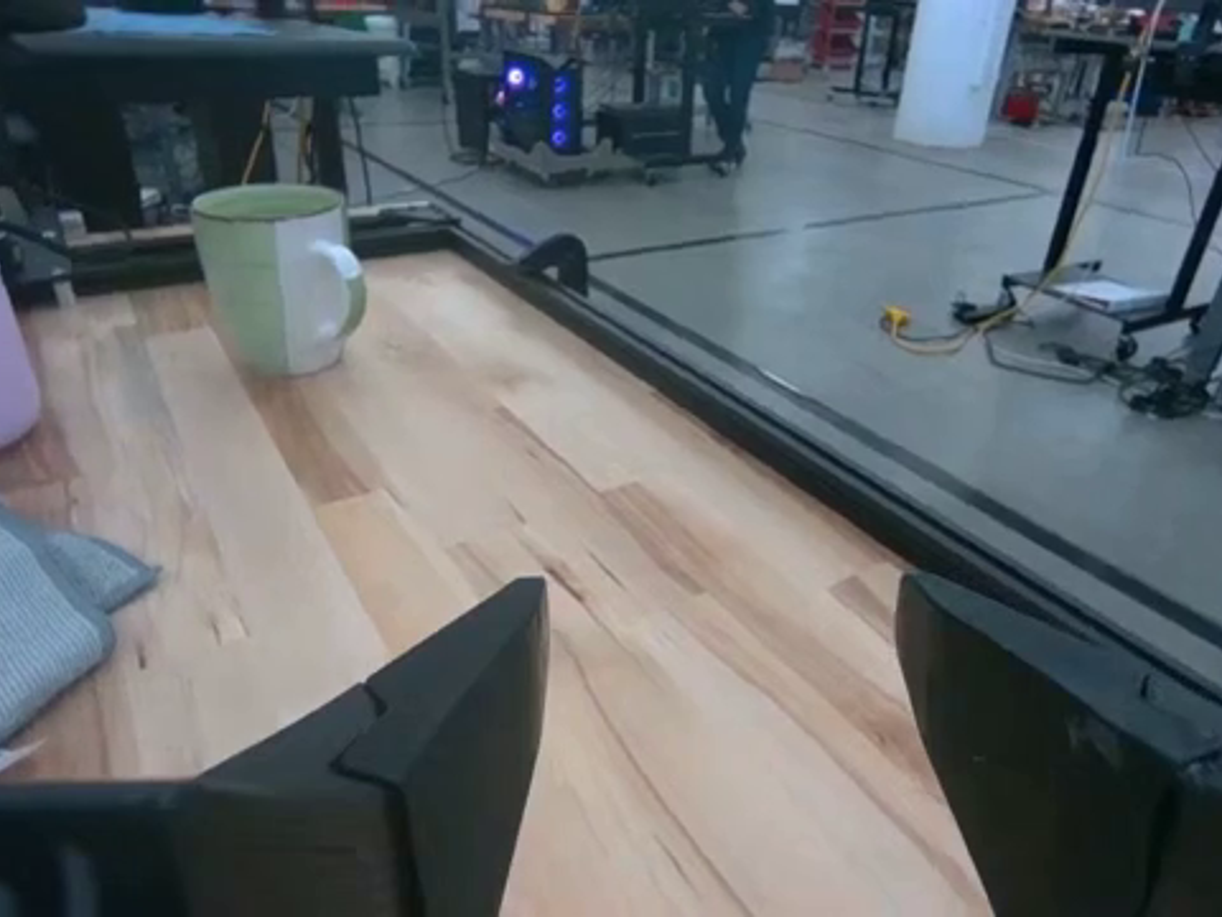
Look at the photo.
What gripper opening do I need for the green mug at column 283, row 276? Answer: around 9.4 centimeters
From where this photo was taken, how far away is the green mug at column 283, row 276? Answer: around 48.3 centimeters
